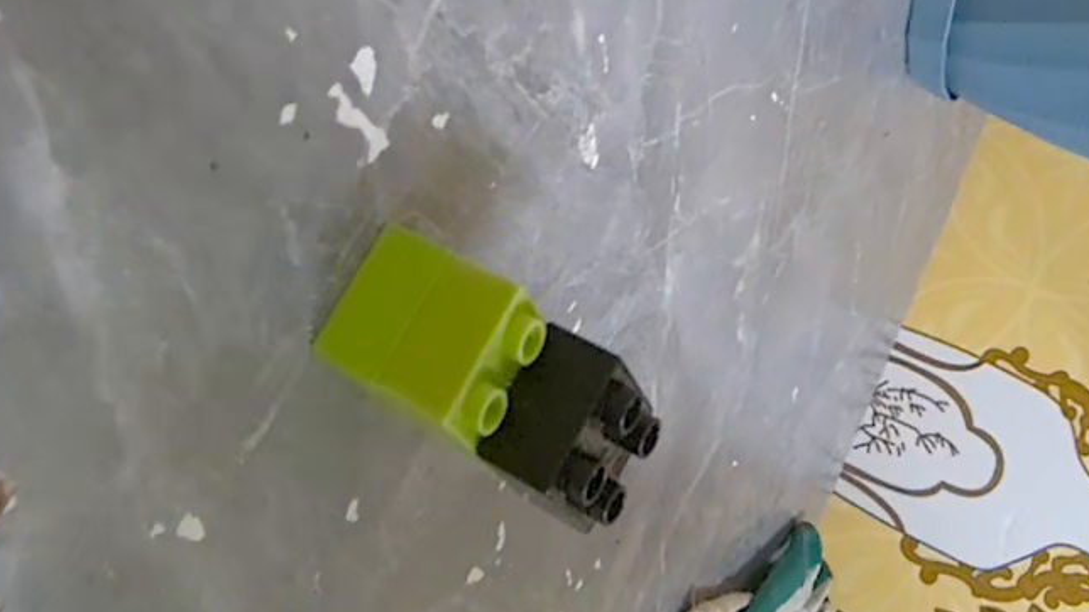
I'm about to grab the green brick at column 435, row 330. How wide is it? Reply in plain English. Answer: Side to side, the width of the green brick at column 435, row 330 is about 4.0 cm.
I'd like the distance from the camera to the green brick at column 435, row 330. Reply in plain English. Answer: The green brick at column 435, row 330 sits 23.7 cm from the camera.
